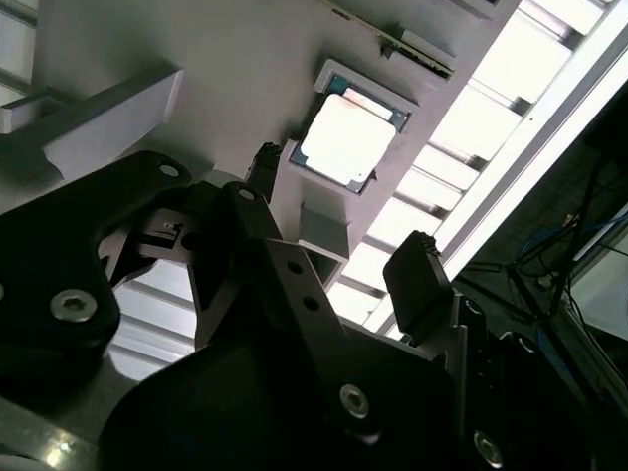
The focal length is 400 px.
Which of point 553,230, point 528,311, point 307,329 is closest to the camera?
point 307,329

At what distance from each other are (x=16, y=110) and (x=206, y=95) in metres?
0.09

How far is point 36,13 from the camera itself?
207mm

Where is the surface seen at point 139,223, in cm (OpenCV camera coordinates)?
(-4.1, -0.3, 9.3)

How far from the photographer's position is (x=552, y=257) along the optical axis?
120.7 cm

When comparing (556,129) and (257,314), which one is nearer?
(257,314)

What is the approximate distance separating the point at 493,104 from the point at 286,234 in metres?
0.15

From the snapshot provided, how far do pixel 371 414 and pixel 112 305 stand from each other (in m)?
0.05

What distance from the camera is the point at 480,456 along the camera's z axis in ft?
0.21

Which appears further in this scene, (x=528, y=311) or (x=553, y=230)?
(x=553, y=230)

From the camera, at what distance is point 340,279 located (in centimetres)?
30.2

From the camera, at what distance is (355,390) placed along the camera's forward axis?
0.216 feet

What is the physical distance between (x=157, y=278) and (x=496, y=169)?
9.95 inches

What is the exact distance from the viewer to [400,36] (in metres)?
0.18

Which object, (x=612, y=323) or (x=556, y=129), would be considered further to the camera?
(x=612, y=323)

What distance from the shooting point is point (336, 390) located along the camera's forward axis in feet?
0.21

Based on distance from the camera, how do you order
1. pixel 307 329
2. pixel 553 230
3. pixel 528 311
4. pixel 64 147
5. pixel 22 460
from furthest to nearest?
pixel 553 230 → pixel 528 311 → pixel 64 147 → pixel 307 329 → pixel 22 460

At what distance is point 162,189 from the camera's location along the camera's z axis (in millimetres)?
97

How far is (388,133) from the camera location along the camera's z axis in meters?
0.22

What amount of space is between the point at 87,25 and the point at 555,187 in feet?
4.16

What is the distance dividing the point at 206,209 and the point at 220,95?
0.14m

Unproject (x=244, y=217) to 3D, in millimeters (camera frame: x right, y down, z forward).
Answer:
(-18, -5, 102)

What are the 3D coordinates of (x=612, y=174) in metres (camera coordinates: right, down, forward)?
(0.855, -0.174, 1.120)
